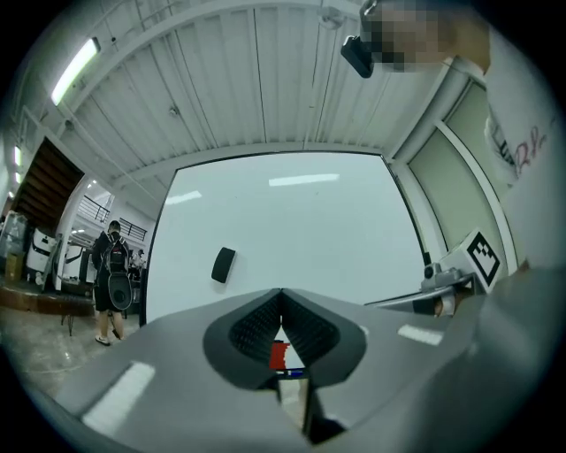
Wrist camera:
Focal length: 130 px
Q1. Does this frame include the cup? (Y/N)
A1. N

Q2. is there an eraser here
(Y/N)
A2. Y

